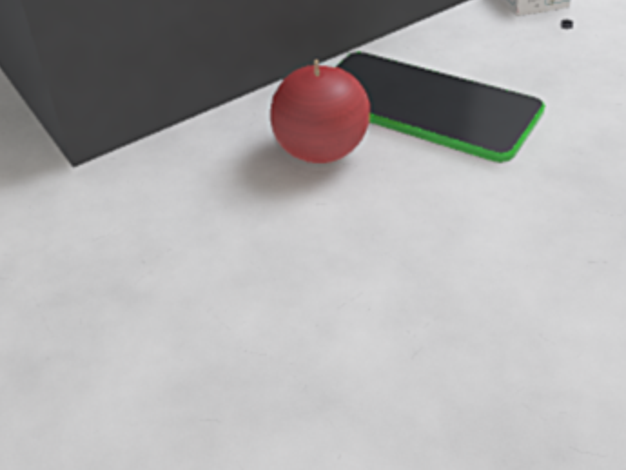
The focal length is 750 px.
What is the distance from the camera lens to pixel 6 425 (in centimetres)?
37.1

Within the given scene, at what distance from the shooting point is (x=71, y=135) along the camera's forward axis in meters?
0.50

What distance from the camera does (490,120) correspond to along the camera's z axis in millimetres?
517

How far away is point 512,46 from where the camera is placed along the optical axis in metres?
0.60

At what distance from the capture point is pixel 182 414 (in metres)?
0.37
